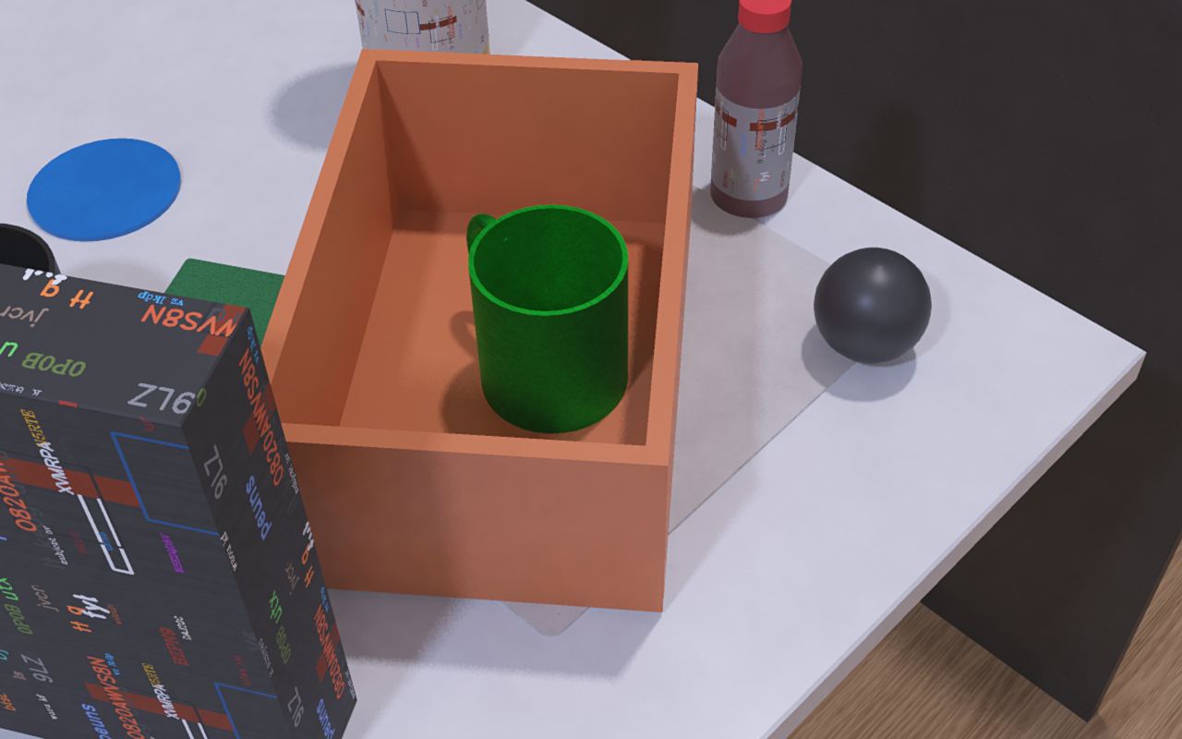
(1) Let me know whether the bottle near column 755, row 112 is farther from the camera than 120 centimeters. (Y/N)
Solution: N.
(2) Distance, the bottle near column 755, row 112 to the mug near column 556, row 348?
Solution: 21.6 centimeters.
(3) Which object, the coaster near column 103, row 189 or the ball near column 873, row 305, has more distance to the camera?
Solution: The coaster.
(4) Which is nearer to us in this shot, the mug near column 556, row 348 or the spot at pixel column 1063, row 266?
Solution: The mug near column 556, row 348.
